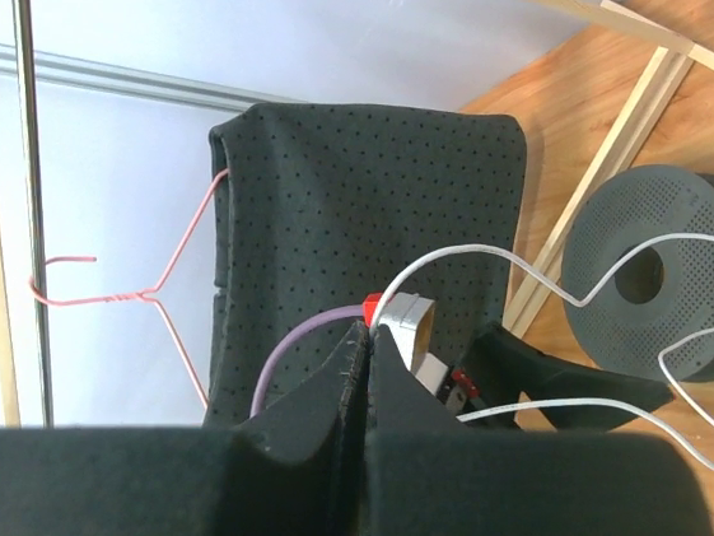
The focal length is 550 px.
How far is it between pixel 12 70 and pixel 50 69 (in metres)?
0.05

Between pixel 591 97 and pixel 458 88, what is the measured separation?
0.23 m

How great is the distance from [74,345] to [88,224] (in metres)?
0.17

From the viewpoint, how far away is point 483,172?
66.3 centimetres

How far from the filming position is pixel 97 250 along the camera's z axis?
79.9 centimetres

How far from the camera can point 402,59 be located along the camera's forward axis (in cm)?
74.2

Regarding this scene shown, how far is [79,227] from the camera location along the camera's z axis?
0.79 m

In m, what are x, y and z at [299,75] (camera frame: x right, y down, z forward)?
(-0.081, -0.277, 0.793)

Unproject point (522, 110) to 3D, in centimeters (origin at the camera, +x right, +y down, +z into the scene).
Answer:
(23.4, -22.3, 75.5)

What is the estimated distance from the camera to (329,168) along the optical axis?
1.921 ft

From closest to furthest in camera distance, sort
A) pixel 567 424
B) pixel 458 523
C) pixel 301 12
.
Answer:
pixel 458 523 < pixel 567 424 < pixel 301 12

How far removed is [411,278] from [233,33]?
381 mm

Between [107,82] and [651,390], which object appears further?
[107,82]

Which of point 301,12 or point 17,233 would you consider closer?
point 301,12

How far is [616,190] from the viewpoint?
509 mm

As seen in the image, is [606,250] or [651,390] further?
[606,250]

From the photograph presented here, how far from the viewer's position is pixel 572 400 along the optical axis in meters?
0.35

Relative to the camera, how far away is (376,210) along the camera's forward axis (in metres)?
0.62

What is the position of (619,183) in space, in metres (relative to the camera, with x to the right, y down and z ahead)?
(0.252, -0.081, 0.508)

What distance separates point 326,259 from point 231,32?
33.3 cm

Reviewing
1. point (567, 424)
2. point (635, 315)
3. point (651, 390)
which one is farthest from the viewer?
point (635, 315)

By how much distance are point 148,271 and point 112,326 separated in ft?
0.30

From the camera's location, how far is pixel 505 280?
2.324 ft
